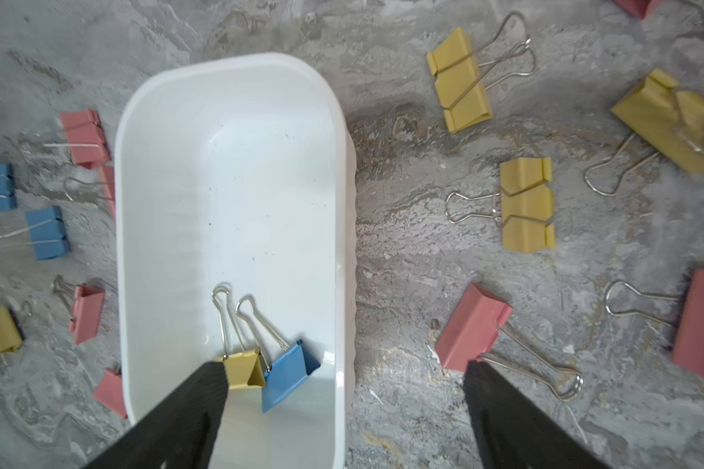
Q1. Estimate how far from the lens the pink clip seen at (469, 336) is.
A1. It's about 172 mm away.

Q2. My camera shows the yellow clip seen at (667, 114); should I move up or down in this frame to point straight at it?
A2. That's a move up.

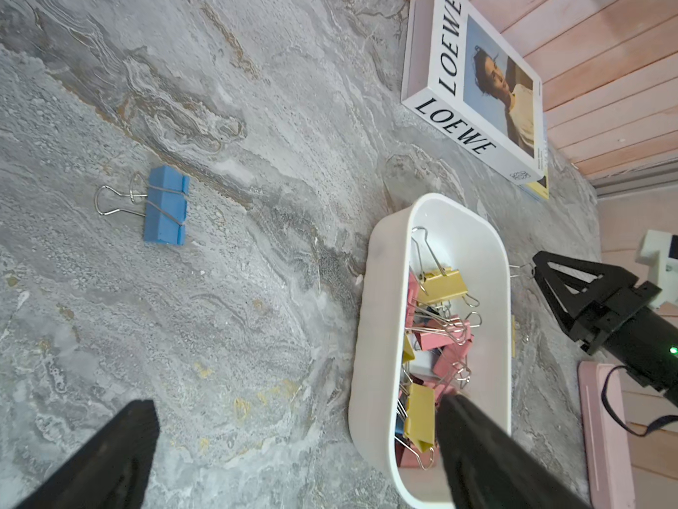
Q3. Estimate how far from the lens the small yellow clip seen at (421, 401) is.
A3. It's about 305 mm away.

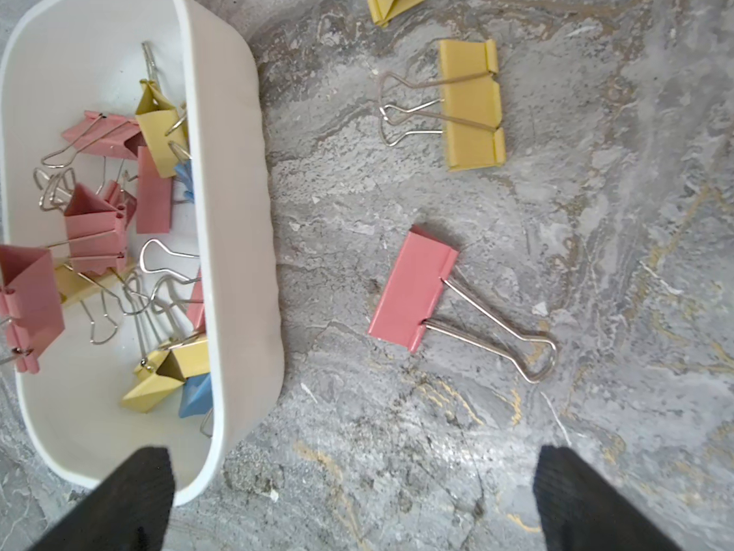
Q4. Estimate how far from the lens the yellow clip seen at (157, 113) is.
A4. It's about 228 mm away.

